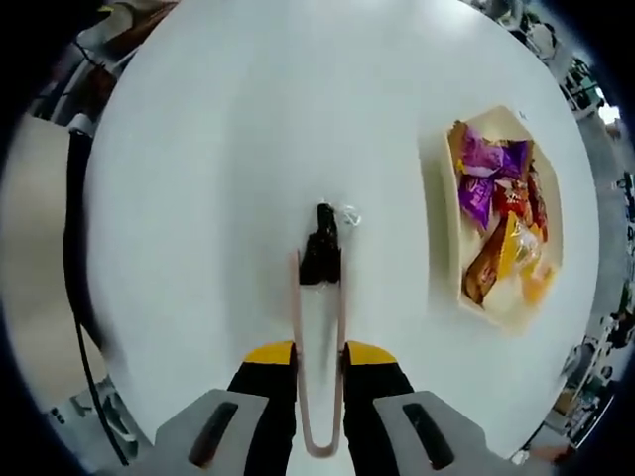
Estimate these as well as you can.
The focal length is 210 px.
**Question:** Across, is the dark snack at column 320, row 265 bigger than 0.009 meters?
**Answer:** Yes.

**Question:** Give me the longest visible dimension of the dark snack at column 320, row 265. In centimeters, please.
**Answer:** 5 centimeters.

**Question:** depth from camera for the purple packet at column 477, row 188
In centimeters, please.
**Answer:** 12 centimeters.

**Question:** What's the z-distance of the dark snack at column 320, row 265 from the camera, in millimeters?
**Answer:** 130 millimeters.

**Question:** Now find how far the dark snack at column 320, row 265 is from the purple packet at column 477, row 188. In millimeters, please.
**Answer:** 125 millimeters.

